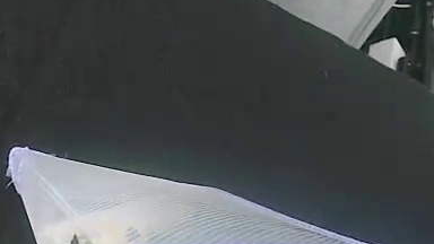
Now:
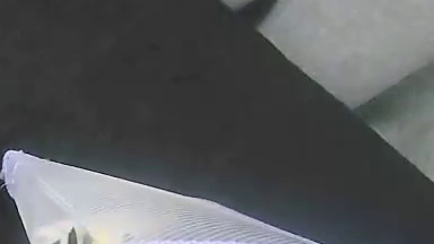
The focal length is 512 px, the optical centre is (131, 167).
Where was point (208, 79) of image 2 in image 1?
out of view
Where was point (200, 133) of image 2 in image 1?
[38, 17]
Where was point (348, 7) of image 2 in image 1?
out of view
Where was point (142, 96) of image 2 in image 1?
out of view
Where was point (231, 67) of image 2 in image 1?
out of view
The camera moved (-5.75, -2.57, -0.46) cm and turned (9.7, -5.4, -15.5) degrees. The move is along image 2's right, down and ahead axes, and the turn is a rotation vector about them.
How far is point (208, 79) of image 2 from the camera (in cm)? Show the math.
In image 1: out of view, so can't triangulate
Depth by eye ≈ 38.7 cm
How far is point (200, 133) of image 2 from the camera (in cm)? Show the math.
In image 1: (38, 17)
Lens distortion: small
With the camera's turn undone = (38, 17) rotated by (-9.7, 5.4, 15.5) degrees = (119, 96)
Parallax in x = 119 - 200 = -81 px
Pixels from centre = 119 - 131 = -12 px
Depth = (focal length * move right - pixels from centre * move ahead) / parallax = (512 * (-5.75) - (-12) * (-0.46)) / (-81) = (-2944 - 5.52) / (-81) = -2949.52 / (-81) = 36.4 cm
